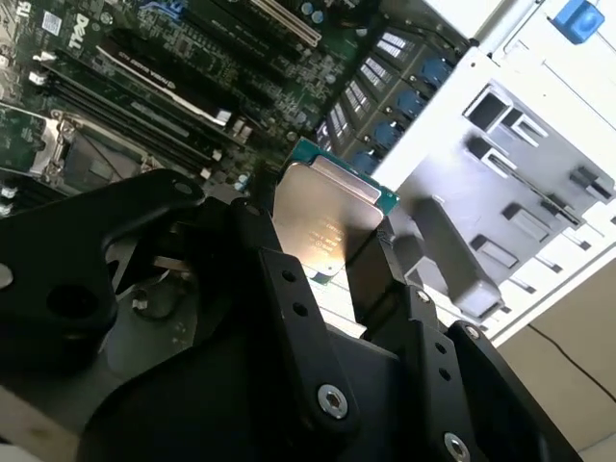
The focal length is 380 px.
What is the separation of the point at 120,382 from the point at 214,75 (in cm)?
29.0

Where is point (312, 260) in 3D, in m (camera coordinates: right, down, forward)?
(0.002, 0.012, 0.153)

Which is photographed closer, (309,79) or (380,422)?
(380,422)

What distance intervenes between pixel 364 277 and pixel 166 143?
0.850 feet

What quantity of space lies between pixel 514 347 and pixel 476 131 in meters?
1.758

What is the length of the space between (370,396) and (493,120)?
303 millimetres

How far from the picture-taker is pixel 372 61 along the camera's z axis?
0.909ft

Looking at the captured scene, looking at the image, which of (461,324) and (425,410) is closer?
(425,410)

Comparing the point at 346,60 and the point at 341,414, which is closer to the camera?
the point at 341,414

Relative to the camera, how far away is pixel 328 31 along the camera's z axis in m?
0.290

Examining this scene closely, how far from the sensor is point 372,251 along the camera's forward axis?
142 mm

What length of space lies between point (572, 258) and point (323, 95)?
36.0 cm

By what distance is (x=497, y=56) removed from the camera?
0.546ft

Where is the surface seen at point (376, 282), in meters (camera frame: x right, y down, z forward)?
(0.024, 0.018, 0.133)

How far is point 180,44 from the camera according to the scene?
0.966ft

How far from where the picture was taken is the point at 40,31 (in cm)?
28.8

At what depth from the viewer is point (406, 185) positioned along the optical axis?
0.384 metres

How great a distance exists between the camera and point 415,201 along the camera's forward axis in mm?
394

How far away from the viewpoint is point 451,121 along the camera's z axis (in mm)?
179

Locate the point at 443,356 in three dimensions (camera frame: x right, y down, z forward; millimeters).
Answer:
(32, 30, 89)

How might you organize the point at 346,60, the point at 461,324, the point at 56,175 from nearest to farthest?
the point at 461,324 < the point at 346,60 < the point at 56,175

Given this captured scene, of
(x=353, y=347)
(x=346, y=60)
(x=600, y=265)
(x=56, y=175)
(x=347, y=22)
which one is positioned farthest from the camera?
(x=600, y=265)

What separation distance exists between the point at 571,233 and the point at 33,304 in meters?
0.506
